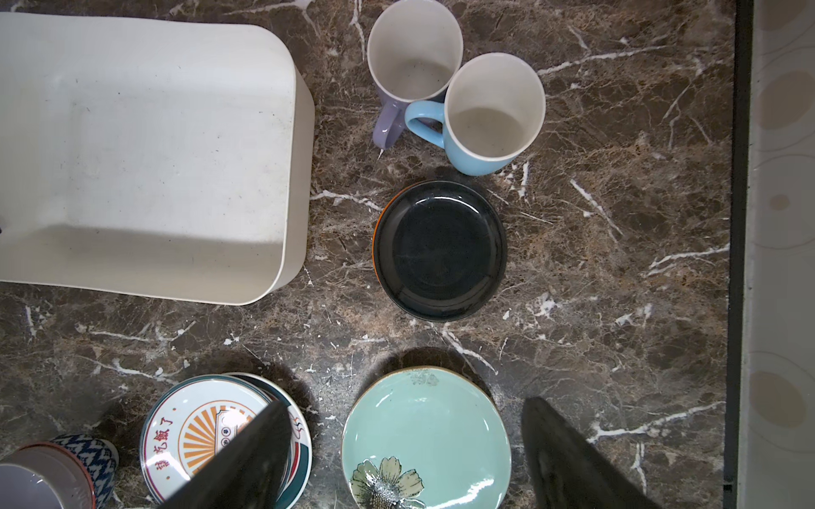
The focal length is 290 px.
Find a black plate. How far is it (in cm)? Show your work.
Location: (440, 251)
Endpoints: (390, 201), (489, 300)
Span in the image = √((489 − 390)² + (300 − 201)²) = 140 px
True span ≈ 15.4 cm
Depth = focal length × true span ÷ span in the image = 290 × 15.4 ÷ 140 = 31.9 cm
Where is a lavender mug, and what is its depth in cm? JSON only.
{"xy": [412, 53], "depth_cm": 31.2}
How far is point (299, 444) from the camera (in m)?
0.35
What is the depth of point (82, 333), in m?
0.38
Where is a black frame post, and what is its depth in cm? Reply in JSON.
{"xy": [739, 221], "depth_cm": 32.5}
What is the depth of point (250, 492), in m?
0.07
